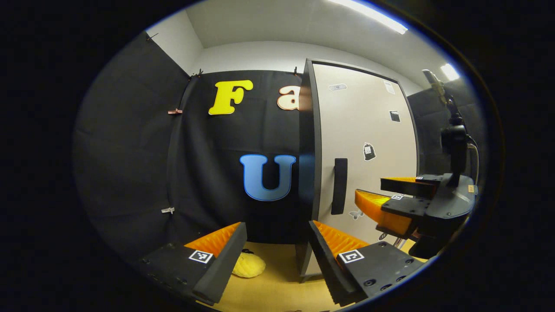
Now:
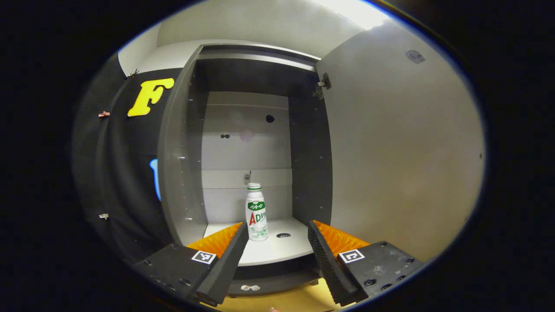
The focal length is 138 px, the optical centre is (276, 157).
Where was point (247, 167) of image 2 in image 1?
hidden
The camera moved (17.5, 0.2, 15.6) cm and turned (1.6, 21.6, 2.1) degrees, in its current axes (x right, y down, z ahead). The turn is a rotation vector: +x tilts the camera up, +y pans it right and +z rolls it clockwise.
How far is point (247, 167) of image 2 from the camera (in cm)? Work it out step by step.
In image 1: hidden, so can't triangulate
Depth ~ 53.8 cm
